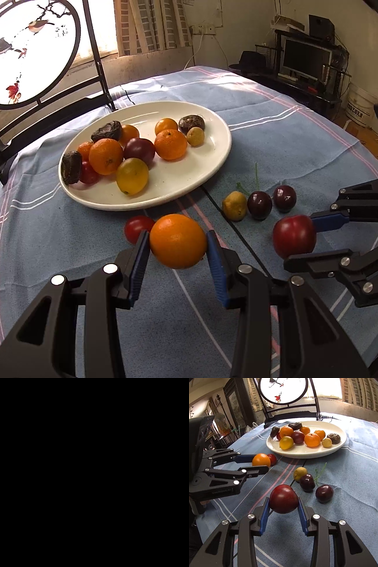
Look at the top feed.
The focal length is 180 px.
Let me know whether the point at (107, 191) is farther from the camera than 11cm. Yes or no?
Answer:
Yes.
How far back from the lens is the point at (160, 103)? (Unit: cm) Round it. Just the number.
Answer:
32
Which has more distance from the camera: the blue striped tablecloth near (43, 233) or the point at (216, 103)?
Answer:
point at (216, 103)
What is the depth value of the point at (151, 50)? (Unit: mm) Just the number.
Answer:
705
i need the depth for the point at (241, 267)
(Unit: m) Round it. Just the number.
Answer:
0.08
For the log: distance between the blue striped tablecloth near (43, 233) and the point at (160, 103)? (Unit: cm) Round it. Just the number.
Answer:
30
